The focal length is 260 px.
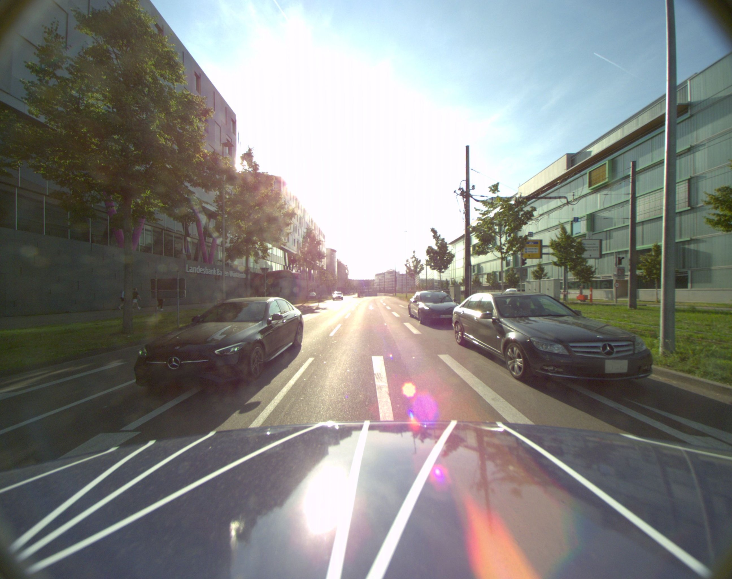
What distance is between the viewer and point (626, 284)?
39457mm

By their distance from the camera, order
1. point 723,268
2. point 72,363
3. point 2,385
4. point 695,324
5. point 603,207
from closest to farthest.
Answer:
point 2,385 → point 72,363 → point 695,324 → point 723,268 → point 603,207

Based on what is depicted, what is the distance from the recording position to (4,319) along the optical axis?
14.0 meters

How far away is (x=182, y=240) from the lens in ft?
95.9

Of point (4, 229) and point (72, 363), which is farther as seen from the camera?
point (4, 229)

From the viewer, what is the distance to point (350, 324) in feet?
41.3

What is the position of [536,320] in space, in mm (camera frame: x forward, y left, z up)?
(5569, -3666, -598)

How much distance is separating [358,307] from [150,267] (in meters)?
19.2

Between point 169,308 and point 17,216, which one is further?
point 169,308

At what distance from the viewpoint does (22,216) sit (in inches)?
637

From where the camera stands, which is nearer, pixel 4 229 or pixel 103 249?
pixel 4 229

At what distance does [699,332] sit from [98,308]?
32.4m

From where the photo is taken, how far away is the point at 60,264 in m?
16.5

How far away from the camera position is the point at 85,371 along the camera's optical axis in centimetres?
593

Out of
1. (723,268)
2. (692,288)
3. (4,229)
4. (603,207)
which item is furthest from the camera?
(603,207)

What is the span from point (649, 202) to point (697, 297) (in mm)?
13451

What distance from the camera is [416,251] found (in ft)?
111

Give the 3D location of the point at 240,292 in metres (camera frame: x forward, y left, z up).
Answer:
(39.41, 19.53, 0.05)

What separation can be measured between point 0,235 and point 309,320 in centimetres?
1710

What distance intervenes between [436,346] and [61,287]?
77.7 feet

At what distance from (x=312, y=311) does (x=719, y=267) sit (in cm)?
4311

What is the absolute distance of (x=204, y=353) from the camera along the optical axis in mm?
4055

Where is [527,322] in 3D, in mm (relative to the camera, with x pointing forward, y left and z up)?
(5614, -3490, -662)
